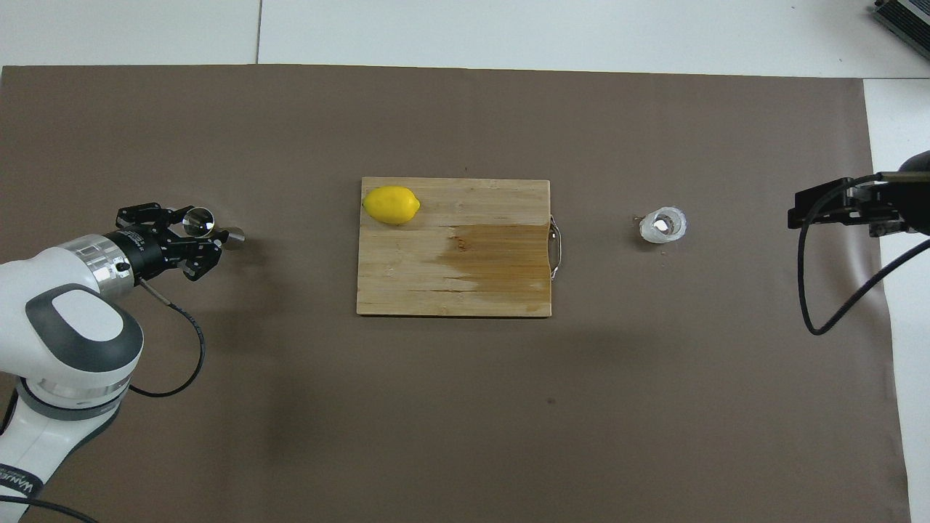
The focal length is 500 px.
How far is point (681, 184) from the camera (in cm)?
89.9
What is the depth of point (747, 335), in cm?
86.3
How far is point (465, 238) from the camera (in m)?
0.867
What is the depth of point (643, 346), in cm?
86.3
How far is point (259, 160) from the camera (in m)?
0.897
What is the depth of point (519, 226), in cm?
87.9
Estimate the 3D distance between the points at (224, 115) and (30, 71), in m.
0.381
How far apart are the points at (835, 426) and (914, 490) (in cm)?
16.0
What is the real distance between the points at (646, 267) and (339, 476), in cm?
63.6
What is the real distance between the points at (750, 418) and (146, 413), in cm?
101.8
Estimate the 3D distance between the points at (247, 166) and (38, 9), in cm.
52.7
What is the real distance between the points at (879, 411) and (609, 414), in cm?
46.5
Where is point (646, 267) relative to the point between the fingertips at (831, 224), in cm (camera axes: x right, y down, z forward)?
-7.4, 5.1, 34.8
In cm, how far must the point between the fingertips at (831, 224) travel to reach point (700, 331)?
36.3
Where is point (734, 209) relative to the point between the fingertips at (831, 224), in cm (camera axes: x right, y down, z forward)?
8.9, -5.3, 35.8
